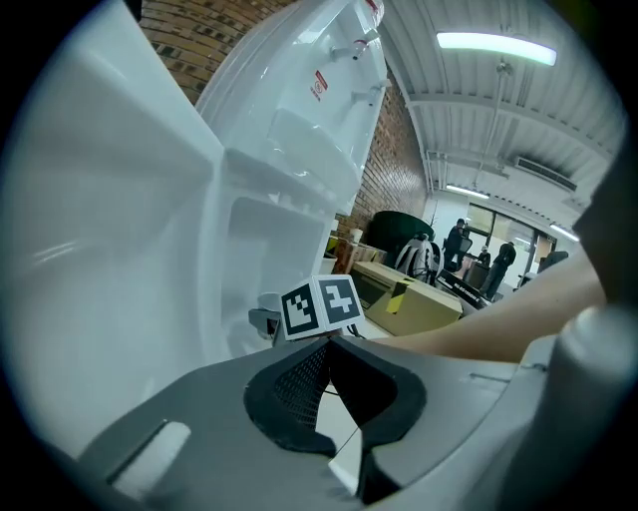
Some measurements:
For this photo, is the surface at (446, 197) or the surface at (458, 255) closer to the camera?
The surface at (458, 255).
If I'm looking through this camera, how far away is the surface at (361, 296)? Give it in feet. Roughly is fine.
2 ft.
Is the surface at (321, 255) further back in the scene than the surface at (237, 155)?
Yes.
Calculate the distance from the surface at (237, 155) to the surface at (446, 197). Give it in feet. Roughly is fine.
18 ft.
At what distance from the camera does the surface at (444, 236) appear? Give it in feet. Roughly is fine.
12 ft.
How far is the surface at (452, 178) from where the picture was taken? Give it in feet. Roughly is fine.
10 ft.
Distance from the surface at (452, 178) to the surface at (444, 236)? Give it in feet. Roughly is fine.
5 ft.
